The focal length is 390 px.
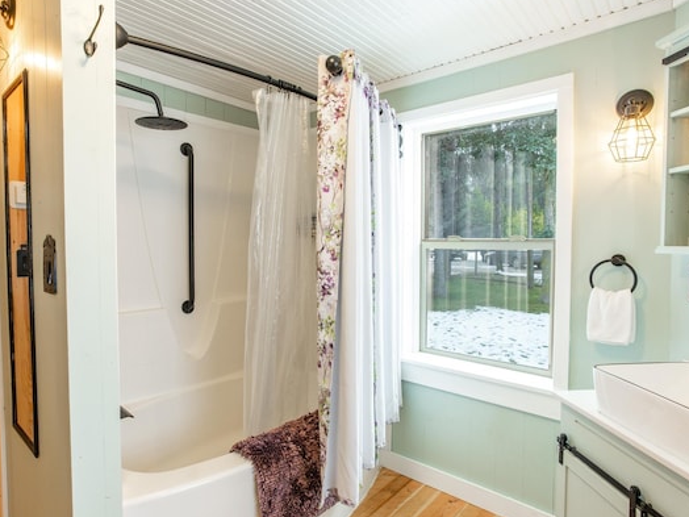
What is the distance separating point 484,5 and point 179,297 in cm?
223

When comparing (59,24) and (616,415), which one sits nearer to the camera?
(59,24)

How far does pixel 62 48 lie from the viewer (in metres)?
0.95

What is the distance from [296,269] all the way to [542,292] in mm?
1312

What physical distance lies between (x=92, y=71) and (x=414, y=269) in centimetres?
191

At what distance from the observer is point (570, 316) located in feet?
6.00

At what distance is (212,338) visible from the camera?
2.53 meters

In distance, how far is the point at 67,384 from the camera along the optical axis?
970mm

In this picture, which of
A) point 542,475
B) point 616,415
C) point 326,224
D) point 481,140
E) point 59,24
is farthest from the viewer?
point 481,140

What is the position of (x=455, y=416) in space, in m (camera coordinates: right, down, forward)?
(0.63, 0.89, 2.19)

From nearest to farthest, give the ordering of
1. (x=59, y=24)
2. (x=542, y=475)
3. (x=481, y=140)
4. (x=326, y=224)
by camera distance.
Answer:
(x=59, y=24), (x=326, y=224), (x=542, y=475), (x=481, y=140)

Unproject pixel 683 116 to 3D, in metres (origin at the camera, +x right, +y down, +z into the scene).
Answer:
(1.24, -0.52, 1.45)

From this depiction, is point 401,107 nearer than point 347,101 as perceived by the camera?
No

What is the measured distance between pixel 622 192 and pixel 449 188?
0.91 meters

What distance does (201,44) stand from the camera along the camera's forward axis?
197 cm

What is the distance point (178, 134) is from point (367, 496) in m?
2.43

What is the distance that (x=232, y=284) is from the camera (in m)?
2.69

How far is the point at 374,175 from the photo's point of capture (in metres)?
1.78

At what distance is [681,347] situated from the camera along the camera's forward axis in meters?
1.53

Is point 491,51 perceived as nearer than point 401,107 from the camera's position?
Yes

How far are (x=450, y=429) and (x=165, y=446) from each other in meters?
1.63

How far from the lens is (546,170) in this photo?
2037 millimetres

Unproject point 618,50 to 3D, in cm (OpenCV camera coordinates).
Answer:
(117, -89, 169)
